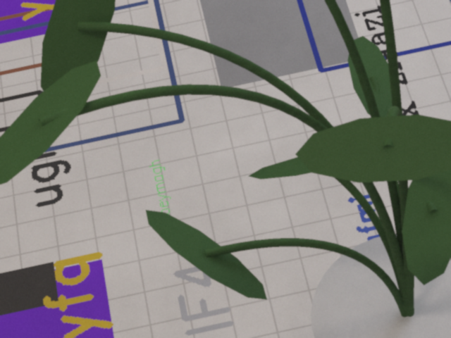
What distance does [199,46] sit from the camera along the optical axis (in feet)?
1.93

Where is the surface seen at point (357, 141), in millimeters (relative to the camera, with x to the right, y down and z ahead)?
(47, -10, 520)

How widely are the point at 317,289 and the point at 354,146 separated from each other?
0.23m

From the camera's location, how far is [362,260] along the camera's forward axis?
26.78 inches

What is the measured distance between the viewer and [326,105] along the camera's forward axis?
939mm

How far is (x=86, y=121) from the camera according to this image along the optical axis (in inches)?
37.57

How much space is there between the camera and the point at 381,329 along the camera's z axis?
2.371 ft

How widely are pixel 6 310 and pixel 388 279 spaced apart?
0.27m

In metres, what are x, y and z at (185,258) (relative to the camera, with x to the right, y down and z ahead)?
(-0.018, 0.040, 0.644)

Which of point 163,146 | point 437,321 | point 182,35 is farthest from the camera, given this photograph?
point 163,146

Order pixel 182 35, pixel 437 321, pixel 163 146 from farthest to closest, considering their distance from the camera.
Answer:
pixel 163 146 → pixel 437 321 → pixel 182 35

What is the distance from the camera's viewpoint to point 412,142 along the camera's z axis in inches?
20.17

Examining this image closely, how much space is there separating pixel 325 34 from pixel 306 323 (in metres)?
0.23

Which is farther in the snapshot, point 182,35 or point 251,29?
point 251,29

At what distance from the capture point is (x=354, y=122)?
522mm

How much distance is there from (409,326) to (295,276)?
0.14 meters

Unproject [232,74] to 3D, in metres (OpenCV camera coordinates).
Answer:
(0.004, -0.063, 0.965)

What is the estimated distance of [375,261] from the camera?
2.457ft

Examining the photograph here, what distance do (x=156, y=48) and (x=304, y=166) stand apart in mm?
322

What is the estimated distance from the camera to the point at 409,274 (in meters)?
0.69

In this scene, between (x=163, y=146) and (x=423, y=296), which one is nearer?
(x=423, y=296)

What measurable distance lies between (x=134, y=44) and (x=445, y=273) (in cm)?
33.9

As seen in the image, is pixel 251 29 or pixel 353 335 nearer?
pixel 353 335
